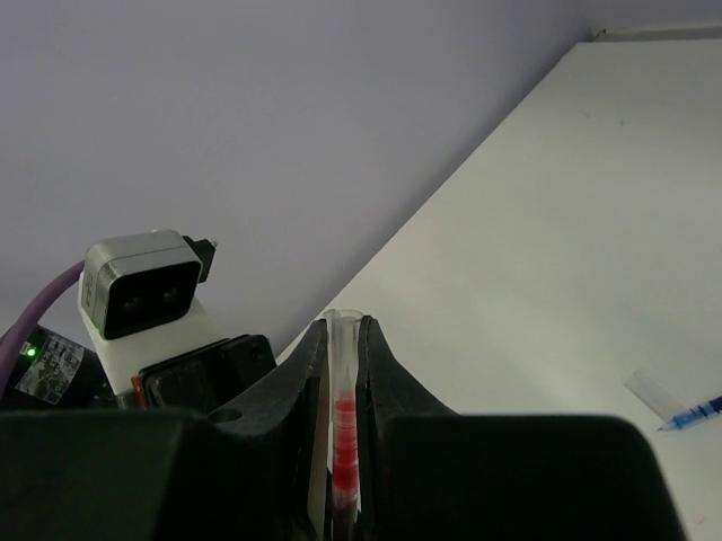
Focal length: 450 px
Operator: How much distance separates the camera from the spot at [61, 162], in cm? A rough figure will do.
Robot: 48
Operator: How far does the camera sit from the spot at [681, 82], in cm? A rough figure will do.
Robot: 50
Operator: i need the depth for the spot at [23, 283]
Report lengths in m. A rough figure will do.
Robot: 0.52
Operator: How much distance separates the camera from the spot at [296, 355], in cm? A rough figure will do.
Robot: 11
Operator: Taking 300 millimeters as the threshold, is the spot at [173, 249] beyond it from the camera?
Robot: nope
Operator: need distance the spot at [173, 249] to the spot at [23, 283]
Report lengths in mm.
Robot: 456
